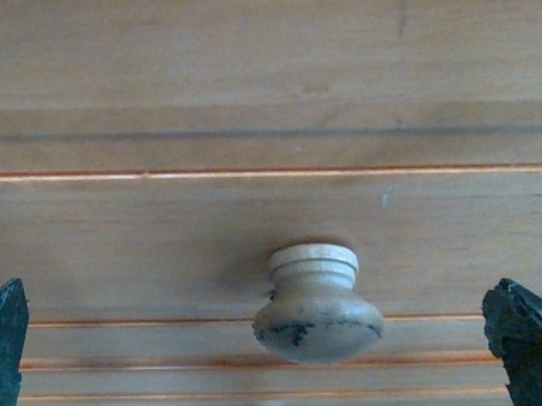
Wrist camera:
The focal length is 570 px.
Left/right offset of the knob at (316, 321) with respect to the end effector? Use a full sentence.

The left/right gap between the gripper fingers and the knob at (316, 321) measures 0.5 in right.

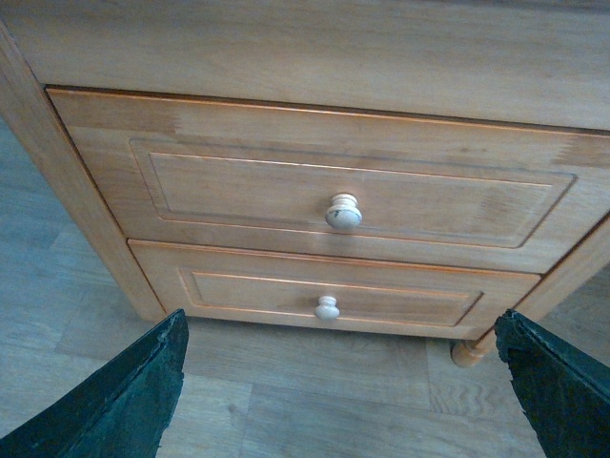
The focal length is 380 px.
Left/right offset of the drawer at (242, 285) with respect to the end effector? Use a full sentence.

The left/right gap between the gripper fingers and the drawer at (242, 285) measures 2.8 in left.

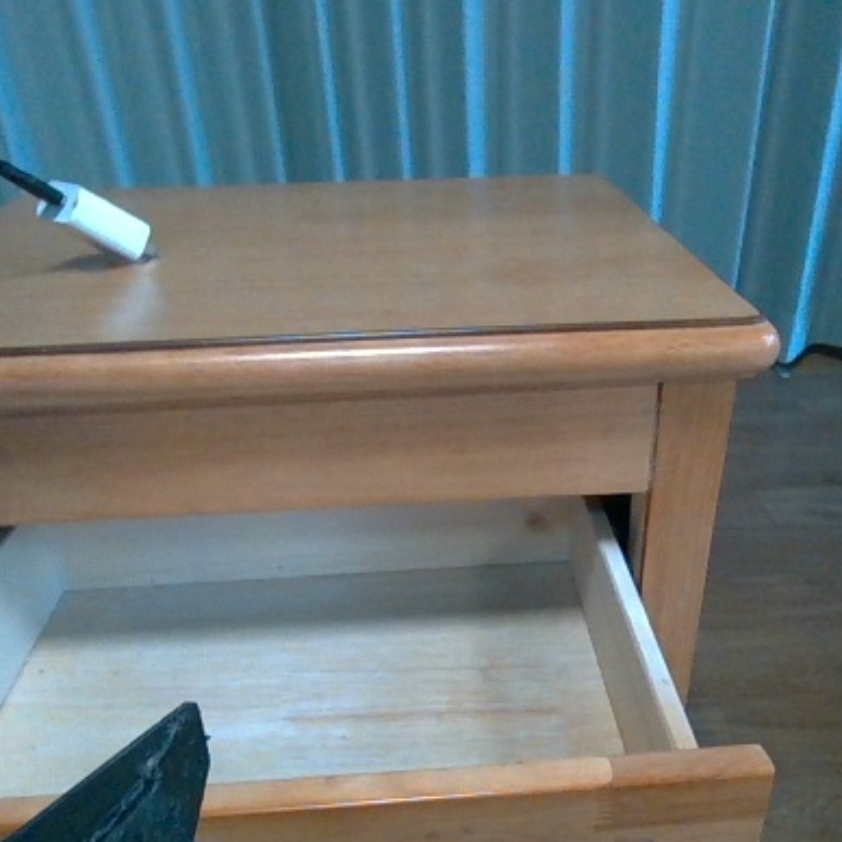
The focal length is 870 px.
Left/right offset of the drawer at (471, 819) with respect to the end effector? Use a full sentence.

The left/right gap between the gripper fingers and the drawer at (471, 819) measures 0.4 in left.

